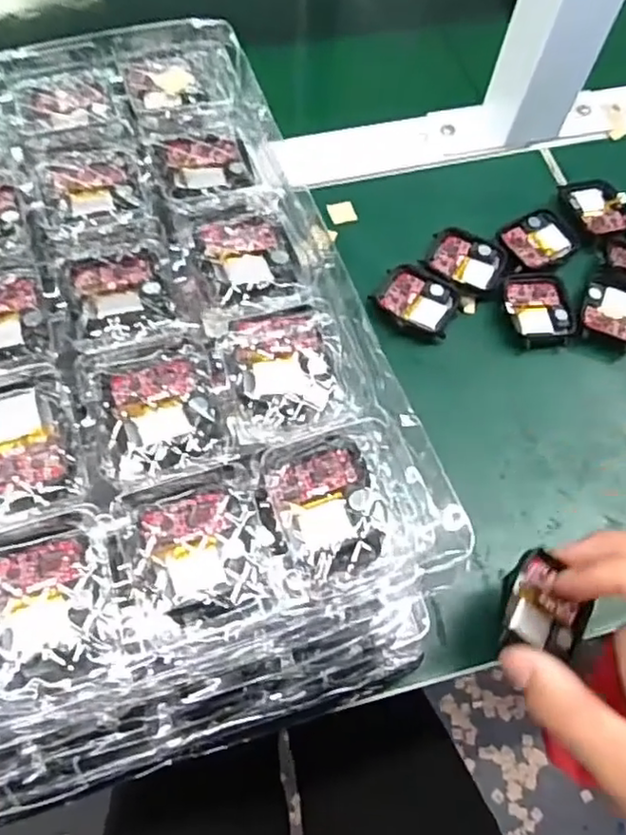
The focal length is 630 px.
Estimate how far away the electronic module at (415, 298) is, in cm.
36.3
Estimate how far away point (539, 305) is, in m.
0.358
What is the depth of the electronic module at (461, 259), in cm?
37.3
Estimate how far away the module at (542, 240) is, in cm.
37.9
